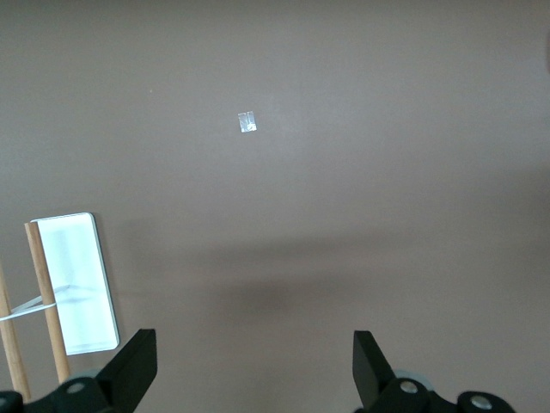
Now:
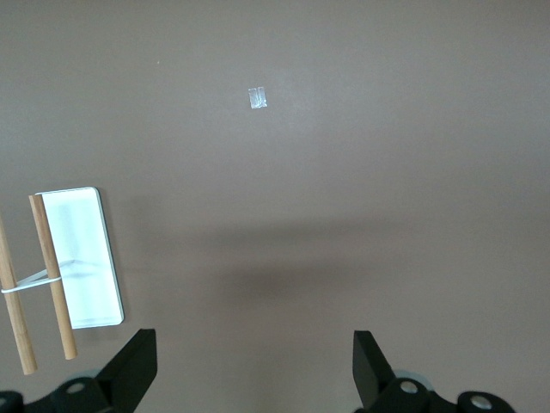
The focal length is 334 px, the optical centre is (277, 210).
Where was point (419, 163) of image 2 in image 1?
[406, 180]
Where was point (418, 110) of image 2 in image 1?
[402, 129]
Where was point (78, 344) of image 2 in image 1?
[72, 370]
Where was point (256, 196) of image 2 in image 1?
[248, 217]
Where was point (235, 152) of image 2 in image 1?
[227, 175]
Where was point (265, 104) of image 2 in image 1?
[254, 128]
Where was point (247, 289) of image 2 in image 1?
[242, 309]
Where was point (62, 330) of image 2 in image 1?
[56, 357]
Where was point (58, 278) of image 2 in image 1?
[53, 304]
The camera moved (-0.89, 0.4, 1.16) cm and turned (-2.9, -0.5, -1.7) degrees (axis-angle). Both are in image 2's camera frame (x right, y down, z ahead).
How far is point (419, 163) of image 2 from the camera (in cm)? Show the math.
In image 1: (406, 180)
Lens distortion: small
With the camera's turn undone = (406, 180) rotated by (2.9, 0.5, 1.7) degrees = (411, 167)
Shift in x = 411 - 419 = -8 px, too small to triangulate
Estimated depth: about 52.1 cm
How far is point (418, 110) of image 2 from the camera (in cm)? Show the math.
In image 1: (402, 129)
Lens distortion: small
With the camera's turn undone = (402, 129) rotated by (2.9, 0.5, 1.7) degrees = (410, 114)
Shift in x = 410 - 418 = -8 px, too small to triangulate
Estimated depth: about 50.6 cm
